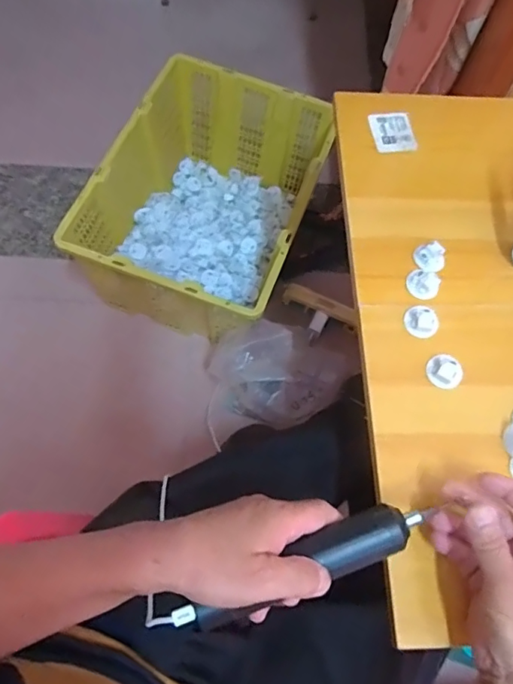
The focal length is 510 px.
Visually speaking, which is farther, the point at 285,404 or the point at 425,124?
the point at 285,404

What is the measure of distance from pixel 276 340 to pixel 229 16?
1.482 meters

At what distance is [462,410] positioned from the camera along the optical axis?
47.7cm

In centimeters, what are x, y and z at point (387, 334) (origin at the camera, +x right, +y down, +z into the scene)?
(12.9, -0.7, 50.6)

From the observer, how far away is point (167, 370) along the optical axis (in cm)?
112.2

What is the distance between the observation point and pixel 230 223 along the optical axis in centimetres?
106.5

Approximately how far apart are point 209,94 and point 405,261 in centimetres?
69.5

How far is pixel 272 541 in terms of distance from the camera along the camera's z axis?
34.7 centimetres

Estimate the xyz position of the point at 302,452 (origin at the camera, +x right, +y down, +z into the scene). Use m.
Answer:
(0.046, 0.113, 0.523)

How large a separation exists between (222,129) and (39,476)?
2.779 feet

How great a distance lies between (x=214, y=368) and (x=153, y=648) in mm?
540

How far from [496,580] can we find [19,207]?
3.676 feet

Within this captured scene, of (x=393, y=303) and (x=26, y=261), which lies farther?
(x=26, y=261)

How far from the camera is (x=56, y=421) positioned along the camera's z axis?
3.659 feet

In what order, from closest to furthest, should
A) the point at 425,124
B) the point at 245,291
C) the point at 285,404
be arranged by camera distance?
the point at 425,124
the point at 285,404
the point at 245,291

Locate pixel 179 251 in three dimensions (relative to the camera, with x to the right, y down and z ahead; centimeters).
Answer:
(-14.9, -17.5, 99.1)

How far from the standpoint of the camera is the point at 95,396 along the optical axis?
113.0 cm

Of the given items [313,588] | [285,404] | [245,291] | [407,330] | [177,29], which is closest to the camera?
[313,588]

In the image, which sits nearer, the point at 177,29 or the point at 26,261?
the point at 26,261

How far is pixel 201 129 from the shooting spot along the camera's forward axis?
1115mm

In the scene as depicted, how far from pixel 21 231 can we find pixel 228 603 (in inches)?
40.05

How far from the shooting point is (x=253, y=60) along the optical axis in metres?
1.879

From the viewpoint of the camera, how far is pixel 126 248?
38.45 inches
